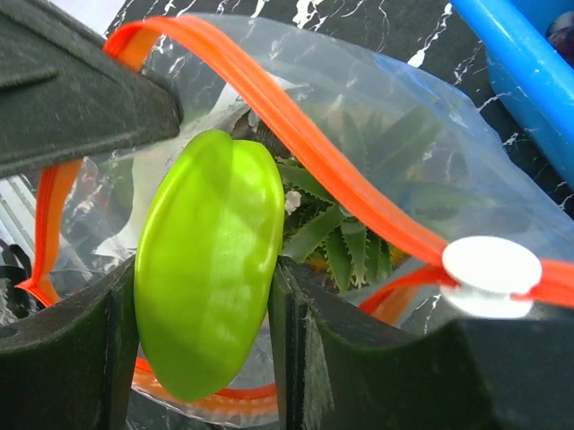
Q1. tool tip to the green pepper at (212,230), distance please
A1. approximately 2.7 centimetres

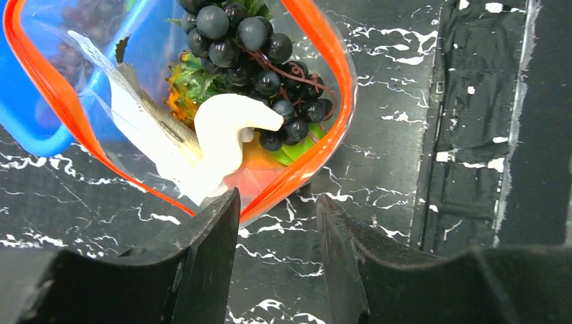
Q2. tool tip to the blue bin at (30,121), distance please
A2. approximately 30.8 centimetres

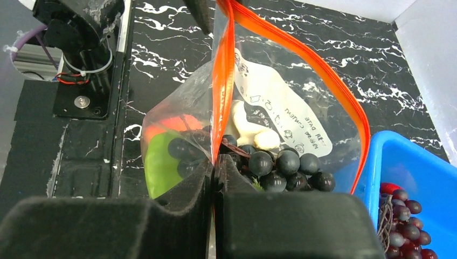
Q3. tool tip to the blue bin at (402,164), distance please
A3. approximately 34.8 centimetres

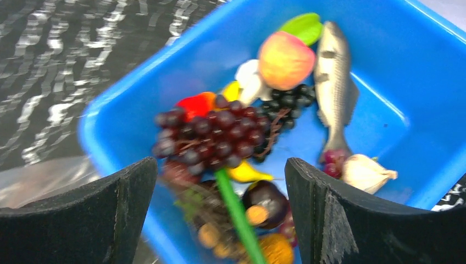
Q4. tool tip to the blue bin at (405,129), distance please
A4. approximately 33.3 centimetres

